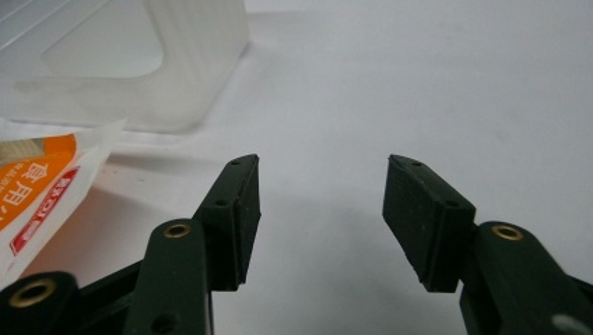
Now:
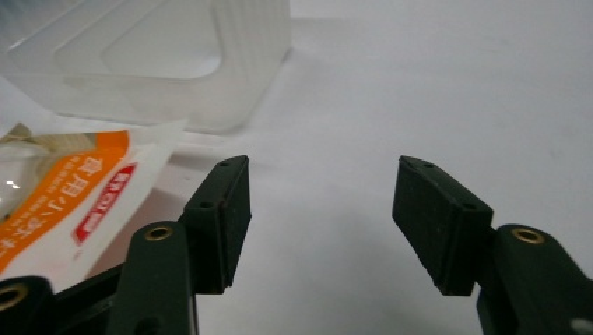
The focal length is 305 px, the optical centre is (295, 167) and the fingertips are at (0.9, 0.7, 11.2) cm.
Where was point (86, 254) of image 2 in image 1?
[18, 265]
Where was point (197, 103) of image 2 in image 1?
[147, 103]
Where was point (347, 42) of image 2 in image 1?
[306, 35]
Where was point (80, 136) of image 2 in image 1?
[27, 142]
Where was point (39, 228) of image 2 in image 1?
out of view
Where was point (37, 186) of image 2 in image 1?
out of view
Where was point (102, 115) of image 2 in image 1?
[55, 119]
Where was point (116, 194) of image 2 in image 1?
[56, 200]
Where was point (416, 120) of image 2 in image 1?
[374, 111]
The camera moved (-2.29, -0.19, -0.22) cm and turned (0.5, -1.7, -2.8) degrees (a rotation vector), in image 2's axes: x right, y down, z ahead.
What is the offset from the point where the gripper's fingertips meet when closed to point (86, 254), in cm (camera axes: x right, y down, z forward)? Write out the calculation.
Same point in image 1: (18, 265)
Lens distortion: small
With the camera's turn undone = (18, 265) rotated by (-0.5, 1.7, 2.8) degrees = (29, 252)
Disparity in x = 29 - 86 = -57 px
Pixels from centre = 29 - 295 = -266 px
Depth = (focal length · move right - pixels from centre · move ahead) / disparity = (305 · (-2.29) - (-266) · (-0.22)) / (-57) = (-698.45 - 58.52) / (-57) = -756.97 / (-57) = 13.3 cm
Right of the camera ≈ -9.3 cm
Down from the camera ≈ 3.9 cm
Offset = (right, down, depth) - fingertips = (-9.3, 3.9, 13.3) - (0.9, 0.7, 11.2) = (-10.2, 3.2, 2.1) cm
Would closing now pinch that exact spot? no
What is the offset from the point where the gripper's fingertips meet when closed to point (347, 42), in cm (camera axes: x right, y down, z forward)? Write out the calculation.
Same point in image 1: (306, 35)
Lens distortion: small
With the camera's turn undone = (306, 35) rotated by (-0.5, 1.7, 2.8) degrees = (321, 39)
Disparity in x = 321 - 347 = -26 px
Pixels from centre = 321 - 295 = 26 px
Depth = (focal length · move right - pixels from centre · move ahead) / disparity = (305 · (-2.29) - 26 · (-0.22)) / (-26) = (-698.45 - (-5.72)) / (-26) = -692.73 / (-26) = 26.6 cm
Right of the camera = (x - centre x) · depth / focal length = (347 - 295) · 26.6 / 305 = 4.5 cm
Down from the camera = (y - centre y) · depth / focal length = (42 - 167) · 26.6 / 305 = -10.9 cm
Offset = (right, down, depth) - fingertips = (4.5, -10.9, 26.6) - (0.9, 0.7, 11.2) = (3.6, -11.6, 15.4) cm
Would closing now pinch that exact spot? no
